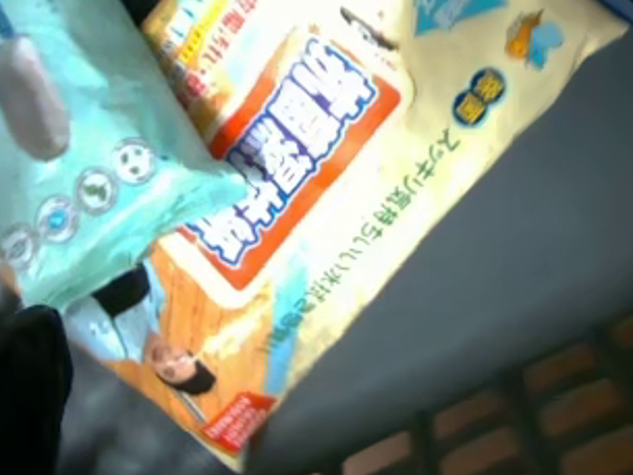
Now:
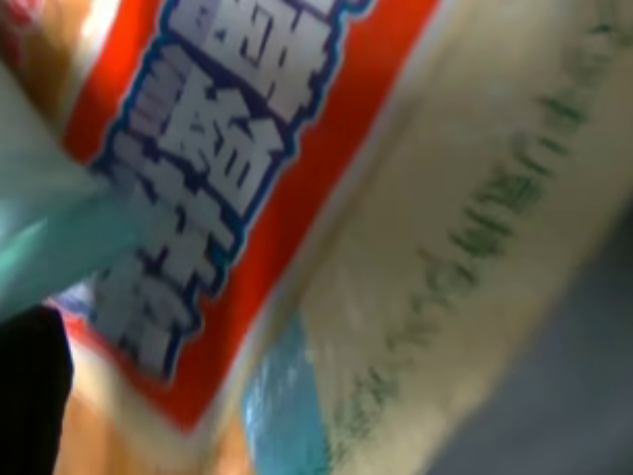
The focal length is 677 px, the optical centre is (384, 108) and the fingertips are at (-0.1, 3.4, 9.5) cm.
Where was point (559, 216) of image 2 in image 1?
[418, 212]
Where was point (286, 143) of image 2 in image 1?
[313, 167]
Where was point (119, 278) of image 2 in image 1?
[221, 217]
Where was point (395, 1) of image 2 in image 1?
[367, 118]
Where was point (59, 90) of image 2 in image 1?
[207, 128]
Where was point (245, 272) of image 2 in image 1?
[284, 219]
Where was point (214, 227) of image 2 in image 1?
[273, 198]
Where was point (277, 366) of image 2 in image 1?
[290, 262]
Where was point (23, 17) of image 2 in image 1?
[196, 93]
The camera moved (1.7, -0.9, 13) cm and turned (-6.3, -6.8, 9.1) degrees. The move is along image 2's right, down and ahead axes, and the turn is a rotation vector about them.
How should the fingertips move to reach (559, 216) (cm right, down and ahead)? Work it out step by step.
Same point in image 1: (418, 212)
Lens distortion: small
Without the rotation = (418, 212) rotated by (6.3, 6.8, -9.1) degrees = (509, 125)
Parallax in y = 125 − 216 = -91 px
Pixels from centre = 125 − 108 = 17 px
Depth = (focal length × move down − pixels from centre × move ahead) ÷ parallax = (677 × (-0.9) − 17 × 13) ÷ (-91) = (-609.3 − 221) ÷ (-91) = -830.3 ÷ (-91) = 9.1 cm
Right of the camera = (x − centre x) × depth ÷ focal length = (559 − 384) × 9.1 ÷ 677 = 2.4 cm
Down from the camera = (y − centre y) × depth ÷ focal length = (216 − 108) × 9.1 ÷ 677 = 1.5 cm
Offset = (right, down, depth) − fingertips = (2.4, 1.5, 9.1) − (-0.1, 3.4, 9.5) = (2.5, -1.9, -0.4) cm
Between the fingers? no
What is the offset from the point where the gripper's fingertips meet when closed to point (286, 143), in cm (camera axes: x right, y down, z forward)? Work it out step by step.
Same point in image 1: (313, 167)
Lens distortion: small
Without the rotation = (313, 167) rotated by (6.3, 6.8, -9.1) degrees = (398, 97)
Parallax in x = 398 − 286 = 112 px
Pixels from centre = 398 − 384 = 14 px
Depth = (focal length × move right − pixels from centre × move ahead) ÷ parallax = (677 × 1.7 − 14 × 13) ÷ 112 = (1150.9 − 182) ÷ 112 = 968.9 ÷ 112 = 8.7 cm
Right of the camera = (x − centre x) × depth ÷ focal length = (286 − 384) × 8.7 ÷ 677 = -1.3 cm
Down from the camera = (y − centre y) × depth ÷ focal length = (143 − 108) × 8.7 ÷ 677 = 0.4 cm
Offset = (right, down, depth) − fingertips = (-1.3, 0.4, 8.7) − (-0.1, 3.4, 9.5) = (-1.2, -3.0, -0.8) cm
Between the fingers? no
